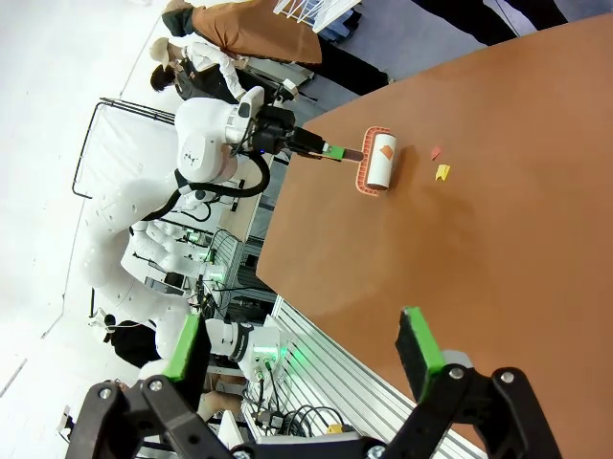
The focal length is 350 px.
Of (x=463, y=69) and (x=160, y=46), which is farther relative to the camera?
(x=160, y=46)

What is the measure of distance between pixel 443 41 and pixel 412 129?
1779mm

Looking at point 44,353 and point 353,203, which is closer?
point 353,203

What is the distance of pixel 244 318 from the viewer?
232.2 centimetres

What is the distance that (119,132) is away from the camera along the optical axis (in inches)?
120.53

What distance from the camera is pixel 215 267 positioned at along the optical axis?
207.1cm

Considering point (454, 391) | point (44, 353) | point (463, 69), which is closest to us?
point (454, 391)

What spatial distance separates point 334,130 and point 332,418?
78.1 cm

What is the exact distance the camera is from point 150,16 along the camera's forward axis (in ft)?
9.602

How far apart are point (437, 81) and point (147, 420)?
27.62 inches

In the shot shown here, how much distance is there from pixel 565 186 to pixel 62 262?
13.011 feet

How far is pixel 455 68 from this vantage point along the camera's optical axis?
22.13 inches

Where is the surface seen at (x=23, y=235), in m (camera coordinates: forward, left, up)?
(2.805, 3.014, 0.006)

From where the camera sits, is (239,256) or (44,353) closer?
(239,256)

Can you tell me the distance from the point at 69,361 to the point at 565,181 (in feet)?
13.472

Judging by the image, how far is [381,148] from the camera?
62.5 centimetres

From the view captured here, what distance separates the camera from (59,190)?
291.6cm

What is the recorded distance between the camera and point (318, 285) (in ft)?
2.650

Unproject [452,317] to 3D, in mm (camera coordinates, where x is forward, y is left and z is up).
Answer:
(439, -200, -112)

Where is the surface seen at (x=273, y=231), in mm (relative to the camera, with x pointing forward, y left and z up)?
(1193, 116, 15)

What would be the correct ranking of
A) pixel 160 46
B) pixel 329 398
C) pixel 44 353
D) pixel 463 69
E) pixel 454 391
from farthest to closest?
pixel 44 353 > pixel 160 46 > pixel 329 398 > pixel 463 69 > pixel 454 391

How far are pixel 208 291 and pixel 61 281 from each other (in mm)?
2249

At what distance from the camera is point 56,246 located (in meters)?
2.974
